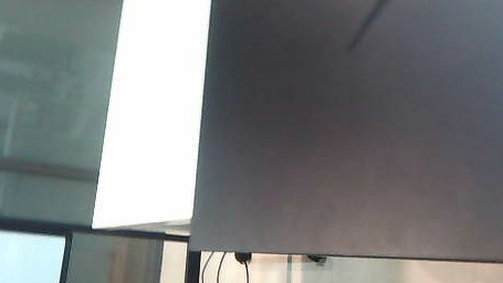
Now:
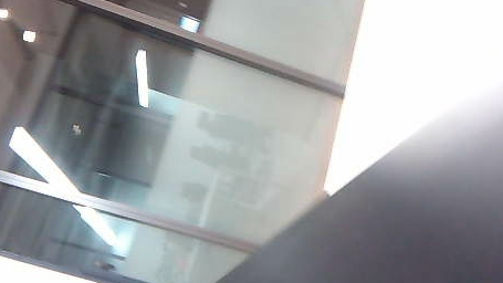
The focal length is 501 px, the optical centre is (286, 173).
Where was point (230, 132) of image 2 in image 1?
[26, 52]
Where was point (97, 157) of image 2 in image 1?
out of view
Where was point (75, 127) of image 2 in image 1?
out of view
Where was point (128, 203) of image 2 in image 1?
out of view
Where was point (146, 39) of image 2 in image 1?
out of view
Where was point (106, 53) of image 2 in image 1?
out of view
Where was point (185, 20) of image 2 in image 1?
out of view
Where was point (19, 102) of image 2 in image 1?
out of view
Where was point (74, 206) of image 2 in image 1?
out of view
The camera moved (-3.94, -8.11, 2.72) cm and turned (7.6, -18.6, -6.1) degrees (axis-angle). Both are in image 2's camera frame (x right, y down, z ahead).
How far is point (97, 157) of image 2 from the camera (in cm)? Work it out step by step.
Match in image 1: out of view, so can't triangulate
Estimated depth ≈ 213.6 cm
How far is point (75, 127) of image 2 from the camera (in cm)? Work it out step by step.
Match in image 1: out of view, so can't triangulate
Estimated depth ≈ 214.6 cm
